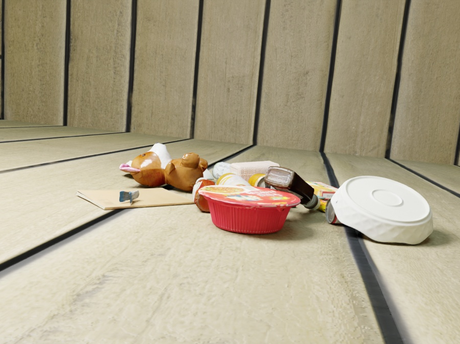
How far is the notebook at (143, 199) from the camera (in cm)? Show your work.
Edges: (84, 199), (190, 196)
Real size ~ 23.2 cm
Size in the image = sqrt((190 - 84)**2 + (199 - 196)**2) = 106 px
Focal length ~ 470 px
Depth = focal length * real size / size in the image = 470 * 23.2 / 106 = 102.9 cm
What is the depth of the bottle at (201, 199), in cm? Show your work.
Edges: (207, 178), (200, 211)
Real size ~ 7.5 cm
Size in the image = sqrt((207 - 200)**2 + (211 - 178)**2) = 34 px
Depth = focal length * real size / size in the image = 470 * 7.5 / 34 = 103.7 cm
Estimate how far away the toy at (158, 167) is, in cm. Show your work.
Edges: (119, 165), (193, 185)
Real size ~ 19.5 cm
Size in the image = sqrt((193 - 119)**2 + (185 - 165)**2) = 77 px
Depth = focal length * real size / size in the image = 470 * 19.5 / 77 = 119.0 cm
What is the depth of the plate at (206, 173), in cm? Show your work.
Edges: (119, 166), (211, 173)
Real size ~ 26.5 cm
Size in the image = sqrt((211 - 119)**2 + (173 - 166)**2) = 92 px
Depth = focal length * real size / size in the image = 470 * 26.5 / 92 = 135.4 cm
